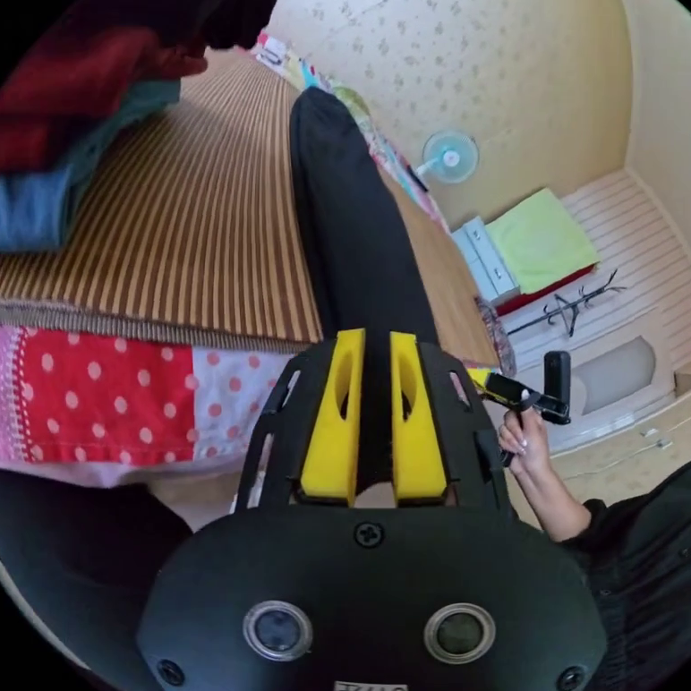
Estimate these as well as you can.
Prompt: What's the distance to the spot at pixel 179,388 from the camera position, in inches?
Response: I'd say 5.5 in.

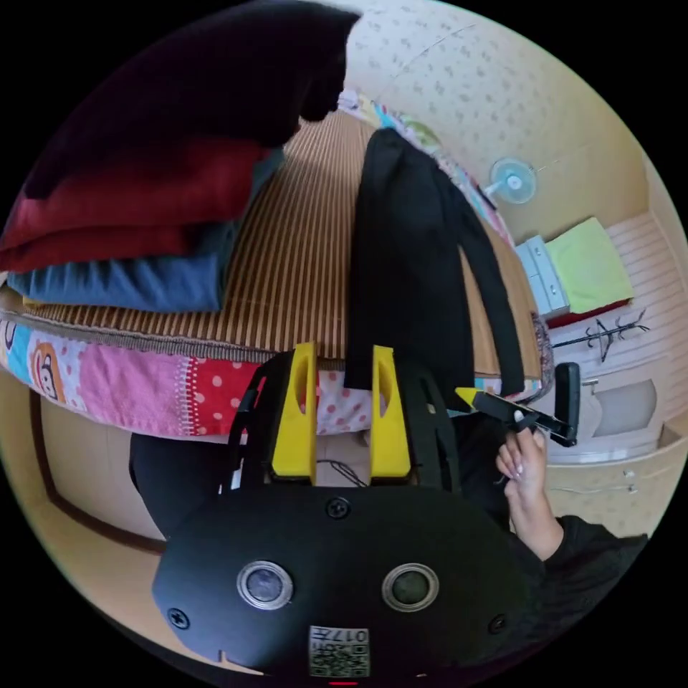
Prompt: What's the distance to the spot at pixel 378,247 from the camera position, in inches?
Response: I'd say 9.9 in.

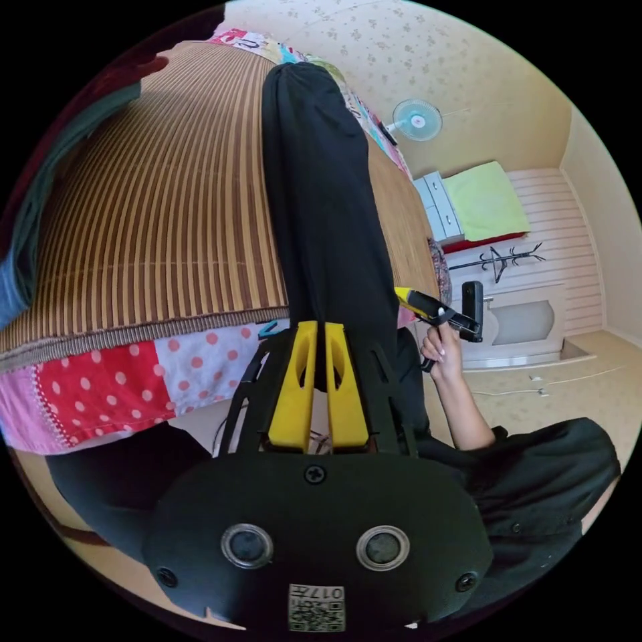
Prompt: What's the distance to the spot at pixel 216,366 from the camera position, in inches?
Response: I'd say 5.4 in.

